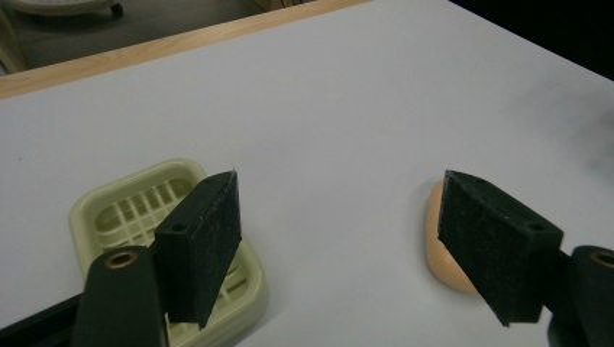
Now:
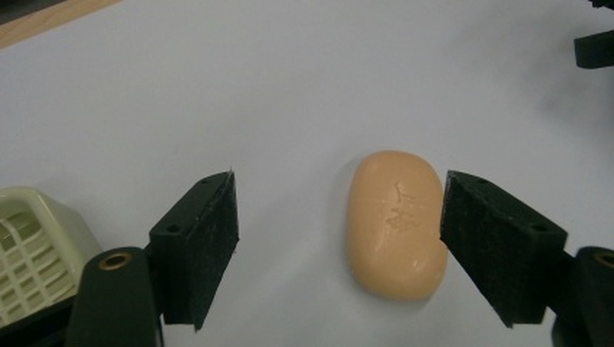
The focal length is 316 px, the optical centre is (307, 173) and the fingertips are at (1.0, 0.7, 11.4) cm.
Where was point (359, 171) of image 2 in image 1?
[434, 191]
